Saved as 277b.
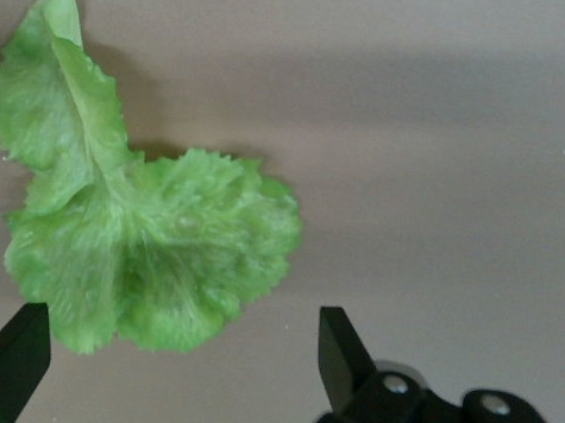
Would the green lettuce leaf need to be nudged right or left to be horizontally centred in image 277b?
Right
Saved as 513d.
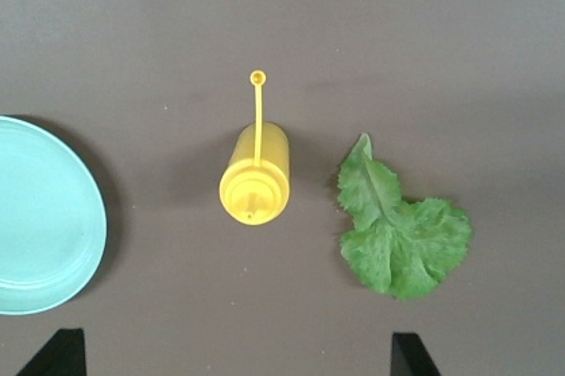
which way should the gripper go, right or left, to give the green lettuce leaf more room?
Left
